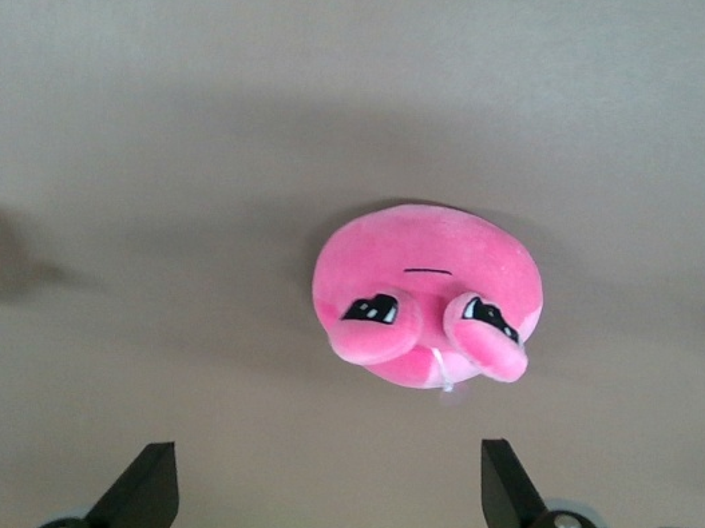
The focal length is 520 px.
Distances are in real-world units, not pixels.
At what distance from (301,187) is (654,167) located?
0.316 m

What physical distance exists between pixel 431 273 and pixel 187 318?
0.321 m

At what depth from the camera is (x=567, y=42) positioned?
41.8cm

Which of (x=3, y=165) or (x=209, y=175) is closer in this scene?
(x=209, y=175)

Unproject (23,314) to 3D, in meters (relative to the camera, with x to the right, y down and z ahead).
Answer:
(-0.396, 0.061, 0.626)

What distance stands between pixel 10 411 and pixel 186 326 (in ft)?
1.008

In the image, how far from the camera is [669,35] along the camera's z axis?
401 mm

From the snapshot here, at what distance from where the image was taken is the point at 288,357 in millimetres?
568

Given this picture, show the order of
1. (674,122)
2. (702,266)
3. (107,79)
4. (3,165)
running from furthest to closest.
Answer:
(3,165) → (107,79) → (702,266) → (674,122)

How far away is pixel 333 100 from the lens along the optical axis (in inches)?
18.58

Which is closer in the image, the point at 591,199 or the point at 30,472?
the point at 591,199

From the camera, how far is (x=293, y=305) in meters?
0.547

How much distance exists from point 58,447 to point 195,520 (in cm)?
20.6

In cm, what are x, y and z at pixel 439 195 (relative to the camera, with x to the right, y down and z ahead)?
(8.1, -6.3, 47.9)

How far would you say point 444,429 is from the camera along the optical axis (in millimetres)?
556

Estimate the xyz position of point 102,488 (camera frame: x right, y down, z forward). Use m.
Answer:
(-0.333, 0.300, 0.692)

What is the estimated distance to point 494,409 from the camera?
0.536m

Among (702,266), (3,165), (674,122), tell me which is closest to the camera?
(674,122)

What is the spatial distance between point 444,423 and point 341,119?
33.2 cm

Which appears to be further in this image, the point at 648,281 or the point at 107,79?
the point at 107,79

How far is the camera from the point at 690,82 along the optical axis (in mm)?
408

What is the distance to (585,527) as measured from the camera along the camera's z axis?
0.330 feet

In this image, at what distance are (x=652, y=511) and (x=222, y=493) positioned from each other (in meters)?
0.493
